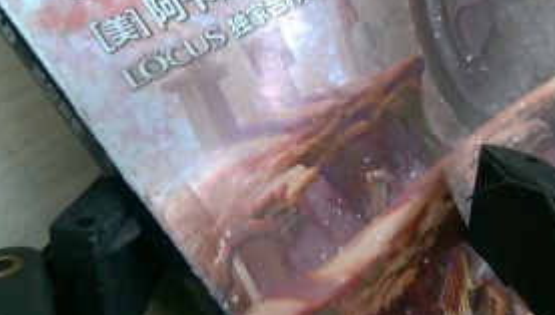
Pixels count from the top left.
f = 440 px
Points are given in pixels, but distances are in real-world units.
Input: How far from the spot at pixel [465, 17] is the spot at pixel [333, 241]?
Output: 56 mm
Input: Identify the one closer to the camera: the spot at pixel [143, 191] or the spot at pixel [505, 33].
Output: the spot at pixel [143, 191]
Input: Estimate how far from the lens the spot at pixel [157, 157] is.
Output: 71 mm
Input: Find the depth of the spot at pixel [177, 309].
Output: 101 mm
